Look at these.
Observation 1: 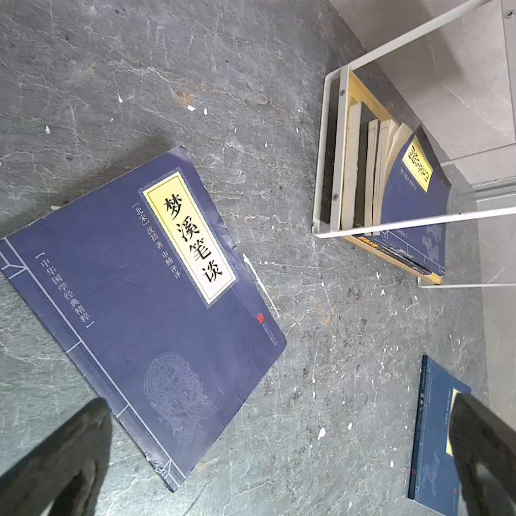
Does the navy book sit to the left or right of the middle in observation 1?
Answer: left
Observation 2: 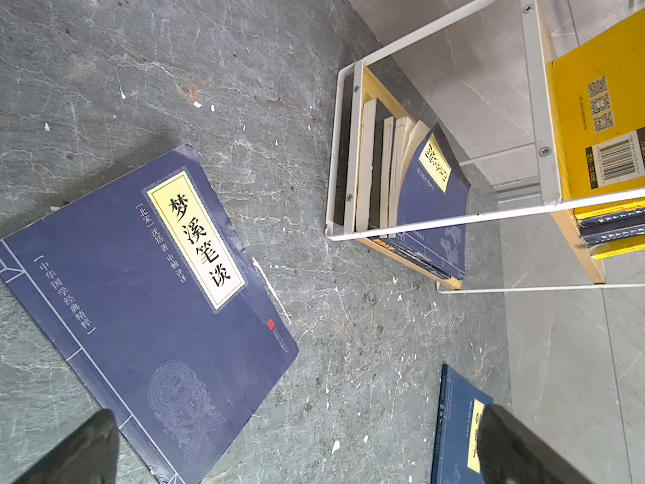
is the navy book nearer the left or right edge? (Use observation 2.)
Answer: left
